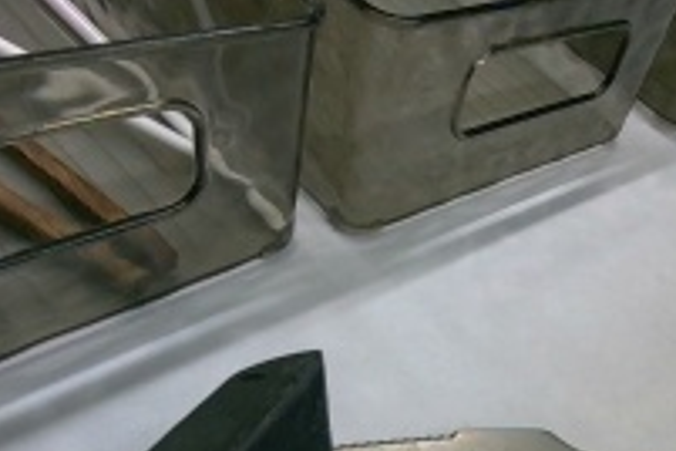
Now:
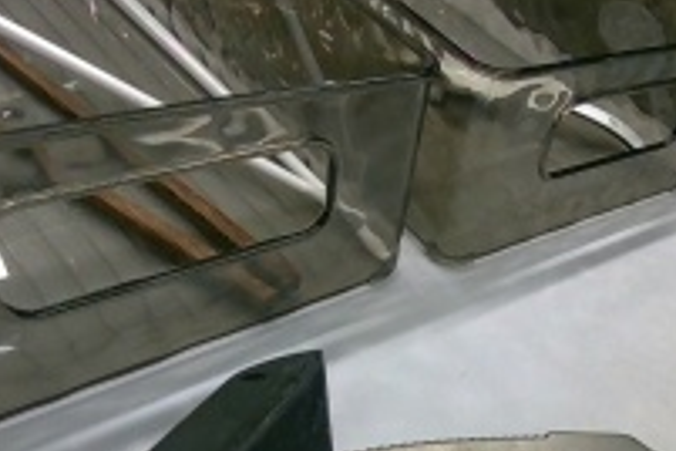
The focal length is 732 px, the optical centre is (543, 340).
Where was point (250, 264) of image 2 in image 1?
[116, 241]
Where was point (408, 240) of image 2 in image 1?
[306, 205]
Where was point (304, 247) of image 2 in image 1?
[179, 220]
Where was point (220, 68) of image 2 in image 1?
[85, 1]
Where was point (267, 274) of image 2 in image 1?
[135, 252]
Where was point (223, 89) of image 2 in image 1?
[93, 29]
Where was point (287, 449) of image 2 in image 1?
on the gripper
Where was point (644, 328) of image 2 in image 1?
[569, 300]
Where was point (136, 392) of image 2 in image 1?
out of view
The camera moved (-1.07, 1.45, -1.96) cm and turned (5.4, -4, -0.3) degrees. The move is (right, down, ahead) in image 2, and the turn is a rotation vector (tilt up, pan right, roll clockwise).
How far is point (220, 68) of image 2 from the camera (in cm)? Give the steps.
Match in image 1: (85, 1)
Lens distortion: small
Corrected for the turn = (85, 1) rotated by (-5.4, 4, 0.3) degrees = (170, 91)
Parallax in x = 170 - 220 = -50 px
Pixels from centre = 170 - 543 = -373 px
Depth = (focal length * move right - pixels from centre * move ahead) / parallax = (732 * (-1.07) - (-373) * (-1.96)) / (-50) = (-783.24 - 731.08) / (-50) = -1514.32 / (-50) = 30.3 cm
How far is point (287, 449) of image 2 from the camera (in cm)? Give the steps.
Match in image 1: it moves with the camera, so can't triangulate
Estimated depth ≈ 8.2 cm
